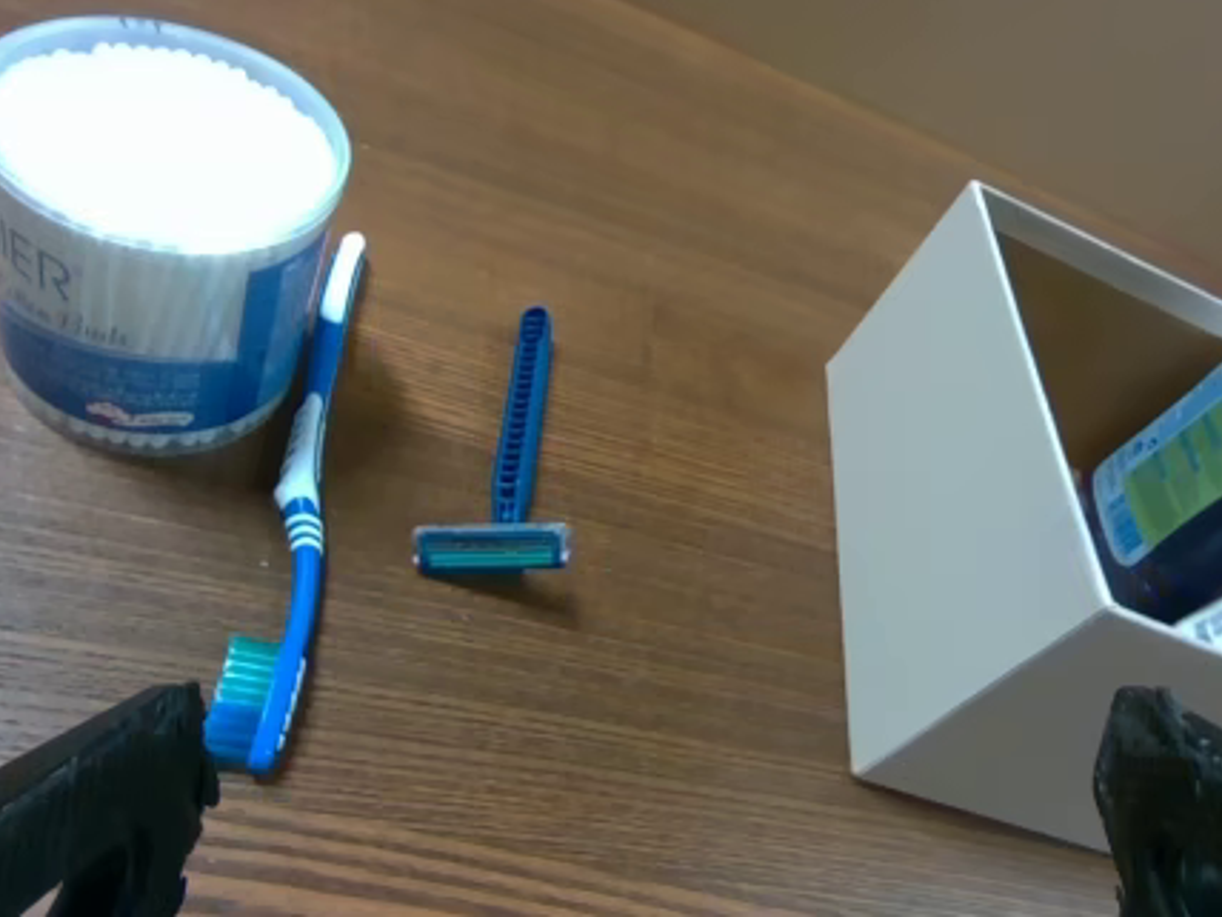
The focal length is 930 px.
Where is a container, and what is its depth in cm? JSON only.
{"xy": [152, 329], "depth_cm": 21.3}
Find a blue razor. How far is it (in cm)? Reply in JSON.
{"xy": [506, 547], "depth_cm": 25.7}
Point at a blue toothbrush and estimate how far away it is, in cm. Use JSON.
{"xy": [266, 664], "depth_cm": 21.9}
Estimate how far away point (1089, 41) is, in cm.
58.3
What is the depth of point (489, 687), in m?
0.244
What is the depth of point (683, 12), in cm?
57.4
